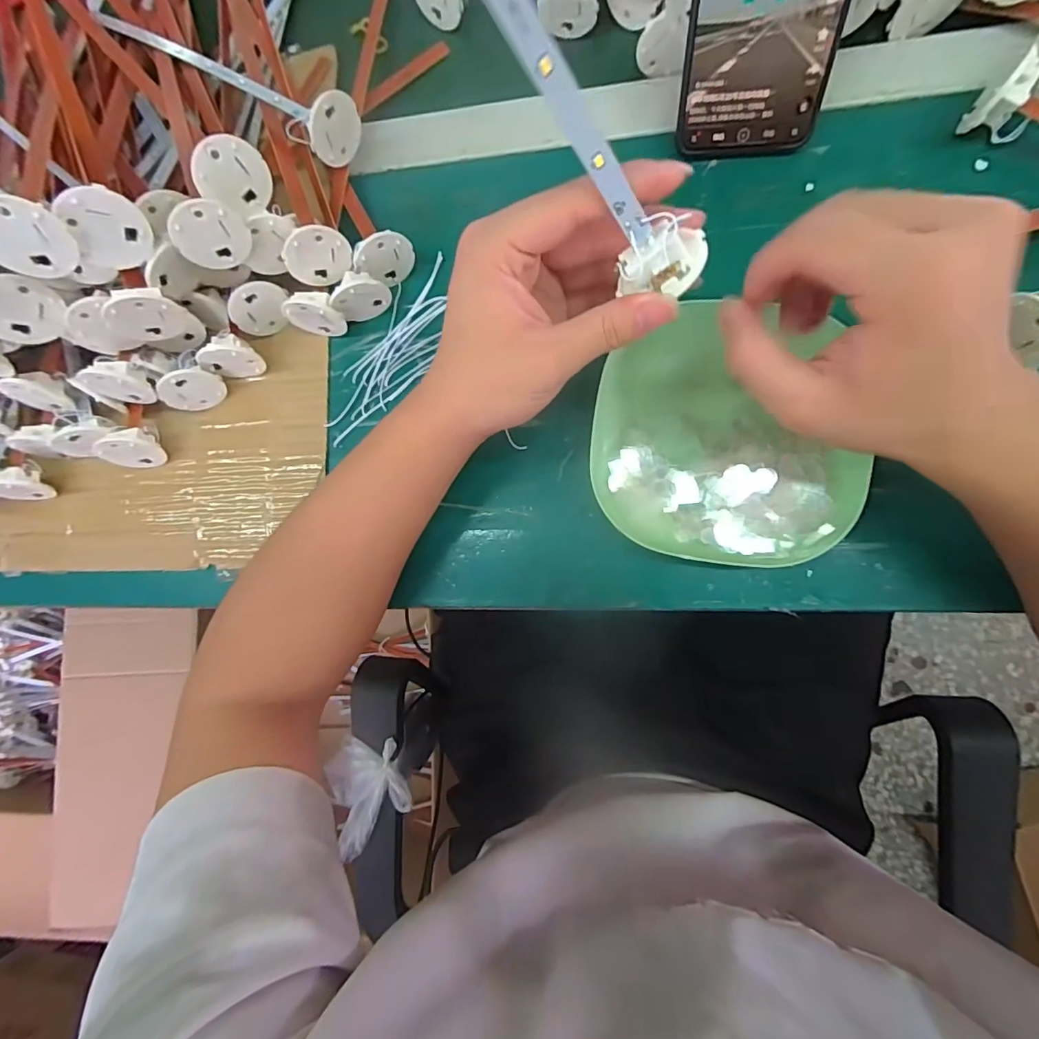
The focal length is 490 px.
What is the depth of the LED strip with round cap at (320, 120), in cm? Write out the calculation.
Edge pixels: (91, 5), (348, 164)
Physical size ≈ 21.0 cm
Size in the image = sqrt((348 - 91)^2 + (164 - 5)^2) = 302 px
Distance = focal length * physical size / size in the image = 490 * 21.0 / 302 = 34.1 cm
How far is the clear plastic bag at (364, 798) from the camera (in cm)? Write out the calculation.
Edge pixels: (345, 738), (365, 847)
Physical size ≈ 10.5 cm
Size in the image = sqrt((365 - 345)^2 + (847 - 738)^2) = 111 px
Distance = focal length * physical size / size in the image = 490 * 10.5 / 111 = 46.4 cm
